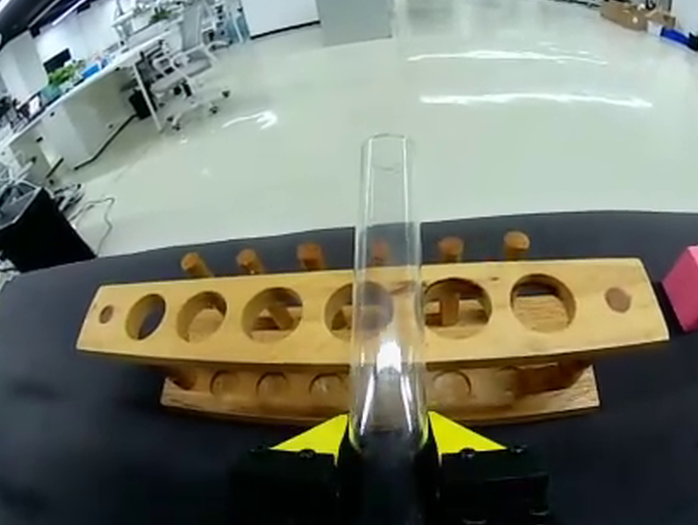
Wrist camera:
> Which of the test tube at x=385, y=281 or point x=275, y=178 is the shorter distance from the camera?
the test tube at x=385, y=281
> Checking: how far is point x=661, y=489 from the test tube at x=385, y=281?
about 179 millimeters
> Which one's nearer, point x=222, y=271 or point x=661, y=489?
point x=661, y=489
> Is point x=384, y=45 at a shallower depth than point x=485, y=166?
no
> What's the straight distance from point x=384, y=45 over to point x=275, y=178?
about 2079 millimeters
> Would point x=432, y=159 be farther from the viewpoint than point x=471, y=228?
yes
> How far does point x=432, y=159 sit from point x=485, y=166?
about 256 millimeters
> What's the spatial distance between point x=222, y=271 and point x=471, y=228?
about 179 millimeters
